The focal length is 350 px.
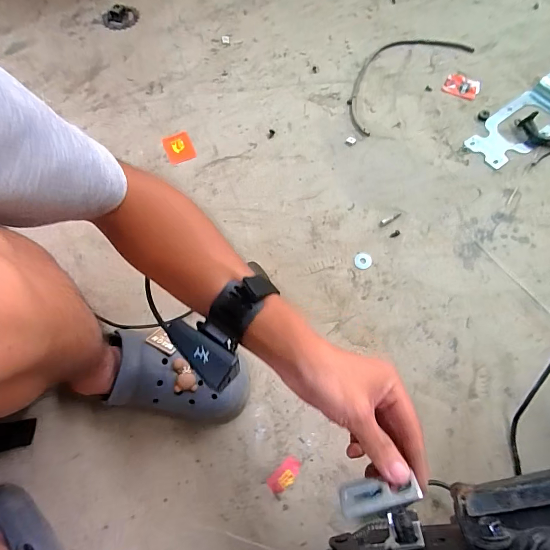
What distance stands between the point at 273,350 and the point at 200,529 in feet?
1.013

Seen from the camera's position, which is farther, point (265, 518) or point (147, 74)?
point (147, 74)

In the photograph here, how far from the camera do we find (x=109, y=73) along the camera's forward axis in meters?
0.723

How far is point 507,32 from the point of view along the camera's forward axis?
0.759 m

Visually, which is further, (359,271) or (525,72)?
(525,72)

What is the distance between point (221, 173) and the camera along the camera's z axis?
64.1cm

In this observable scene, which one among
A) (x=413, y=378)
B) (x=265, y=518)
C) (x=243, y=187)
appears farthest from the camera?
(x=243, y=187)

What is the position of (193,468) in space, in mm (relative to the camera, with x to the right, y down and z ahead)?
(-108, 256, 463)

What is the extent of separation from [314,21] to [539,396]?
846 millimetres

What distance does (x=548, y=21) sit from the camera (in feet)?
2.505

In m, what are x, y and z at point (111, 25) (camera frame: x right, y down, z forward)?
(-0.366, -0.557, 0.782)

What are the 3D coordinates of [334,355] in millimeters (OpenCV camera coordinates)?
(49, 66, 285)

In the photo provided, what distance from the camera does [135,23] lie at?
778 mm

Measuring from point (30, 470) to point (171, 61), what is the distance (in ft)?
2.513

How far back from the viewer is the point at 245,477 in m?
0.454

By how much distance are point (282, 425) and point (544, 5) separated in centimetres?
106.3

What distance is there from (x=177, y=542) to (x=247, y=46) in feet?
2.931

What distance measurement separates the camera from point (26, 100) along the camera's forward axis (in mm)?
213

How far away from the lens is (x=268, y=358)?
0.299 m

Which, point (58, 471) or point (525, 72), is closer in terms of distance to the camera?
point (58, 471)

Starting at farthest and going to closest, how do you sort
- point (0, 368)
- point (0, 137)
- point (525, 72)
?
point (525, 72)
point (0, 137)
point (0, 368)

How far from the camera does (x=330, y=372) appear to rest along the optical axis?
0.909 feet

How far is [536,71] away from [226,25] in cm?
66.6
